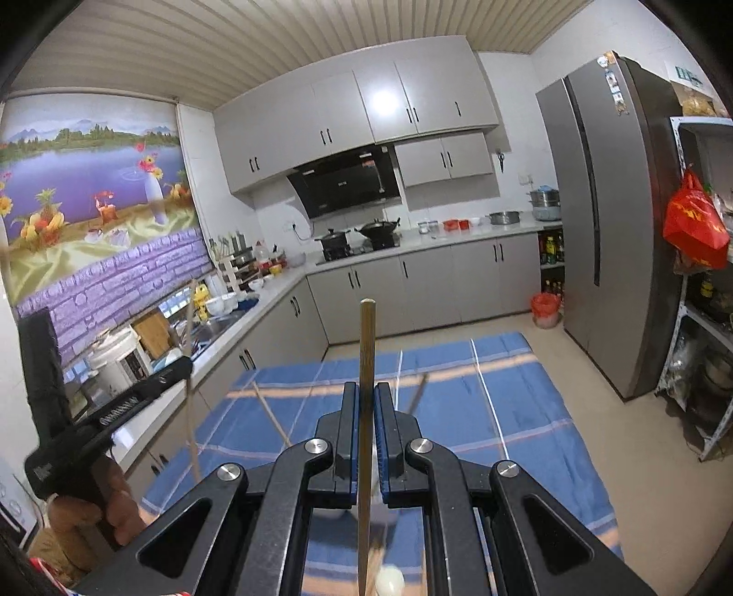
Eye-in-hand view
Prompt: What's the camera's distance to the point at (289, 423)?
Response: Estimated at 560 mm.

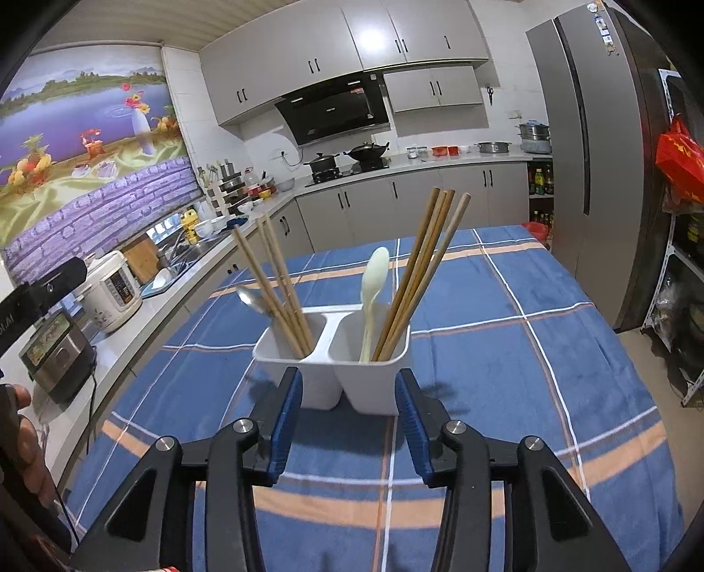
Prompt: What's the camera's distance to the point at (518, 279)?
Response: Estimated at 383 mm.

